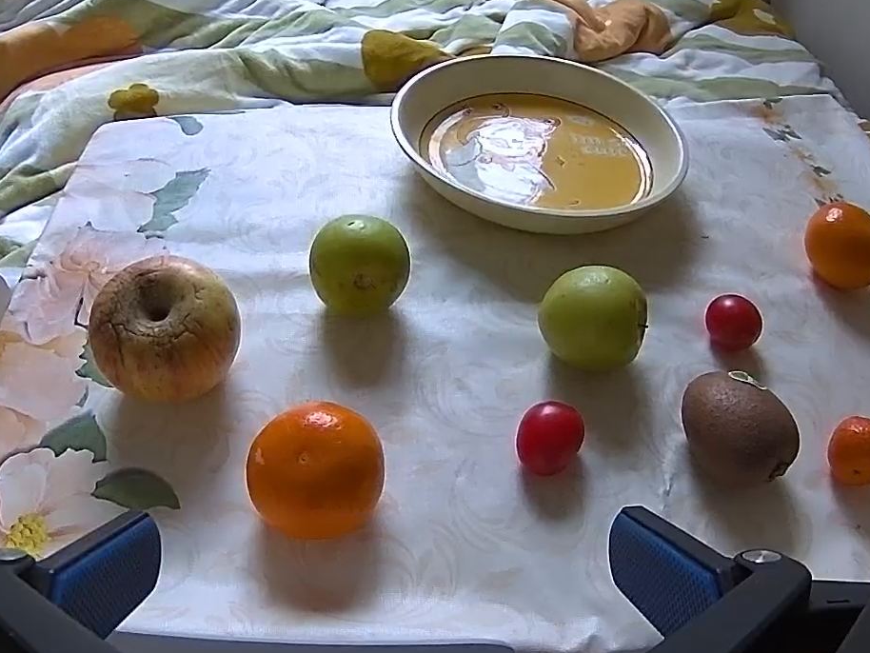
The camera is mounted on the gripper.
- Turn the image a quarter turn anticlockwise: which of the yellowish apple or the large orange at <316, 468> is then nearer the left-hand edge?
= the yellowish apple
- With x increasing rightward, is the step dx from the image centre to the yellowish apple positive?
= no
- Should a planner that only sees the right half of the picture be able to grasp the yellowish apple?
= no
